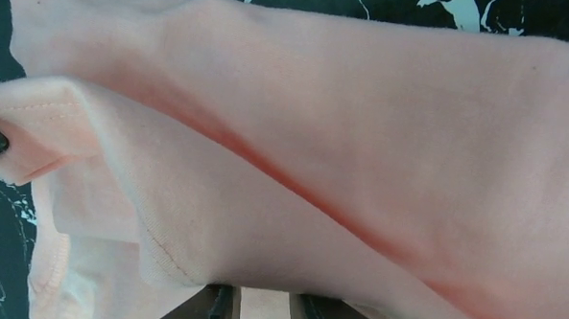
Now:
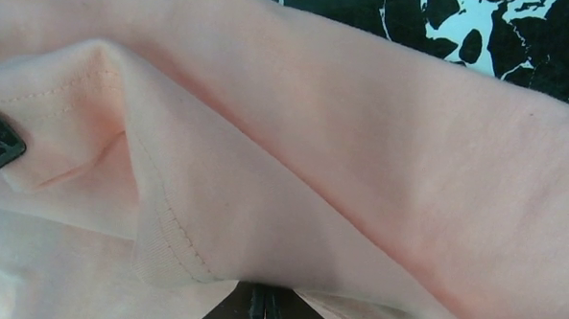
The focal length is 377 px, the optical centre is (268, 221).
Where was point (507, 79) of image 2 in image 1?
[493, 8]
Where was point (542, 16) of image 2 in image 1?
out of view
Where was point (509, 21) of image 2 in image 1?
out of view
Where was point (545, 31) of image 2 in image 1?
out of view
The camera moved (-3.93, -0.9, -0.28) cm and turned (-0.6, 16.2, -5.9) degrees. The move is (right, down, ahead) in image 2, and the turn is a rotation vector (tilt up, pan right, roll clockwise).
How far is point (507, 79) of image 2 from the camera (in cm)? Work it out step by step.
In image 1: (493, 8)
Lens distortion: small
Without the rotation = (493, 8) rotated by (0.6, -16.2, 5.9) degrees = (385, 45)
Shift in x = 385 − 507 = -122 px
Pixels from centre = 385 − 268 = 117 px
Depth = (focal length × move right − pixels from centre × move ahead) / shift = (377 × (-3.93) − 117 × (-0.28)) / (-122) = (-1481.61 − (-32.76)) / (-122) = -1448.85 / (-122) = 11.9 cm
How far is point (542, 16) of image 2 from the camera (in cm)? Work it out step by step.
In image 1: out of view, so can't triangulate
Estimated depth ≈ 11.2 cm
